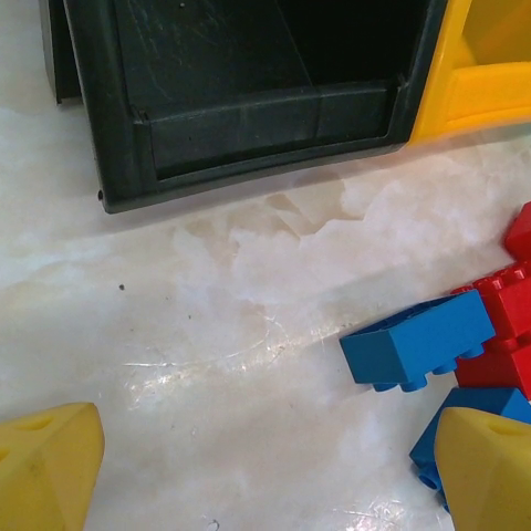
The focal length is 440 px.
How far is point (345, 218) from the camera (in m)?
0.192
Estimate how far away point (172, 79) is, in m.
0.172
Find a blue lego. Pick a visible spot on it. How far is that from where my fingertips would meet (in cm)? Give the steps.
Where the fingertips would meet: at (269, 428), depth ≈ 9.4 cm
Blue lego: at (419, 342), depth ≈ 15.2 cm
Forward = object depth - fingertip depth = 15.2 - 9.4 = 5.8 cm
Right of the fingertips ≈ 5.3 cm
Down from the fingertips ≈ -0.9 cm
Total distance = sqrt(forward^2 + right^2 + down^2) = sqrt(5.8^2 + 5.3^2 + (-0.9)^2) = 7.9 cm
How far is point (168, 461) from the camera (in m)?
0.140
